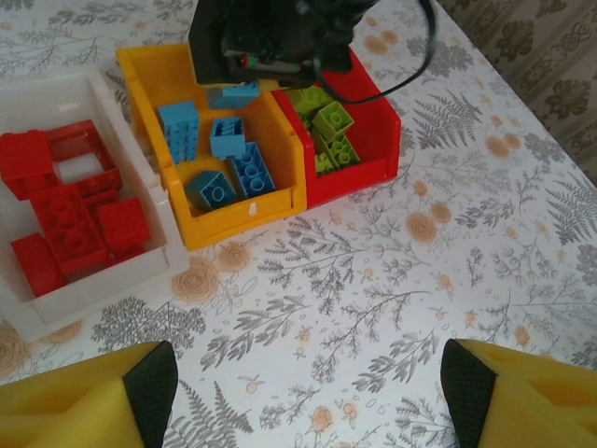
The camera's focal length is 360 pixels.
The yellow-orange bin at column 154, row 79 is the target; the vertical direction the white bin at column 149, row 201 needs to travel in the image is up.
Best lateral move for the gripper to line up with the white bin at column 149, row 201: left.
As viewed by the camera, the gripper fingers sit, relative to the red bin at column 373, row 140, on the left.
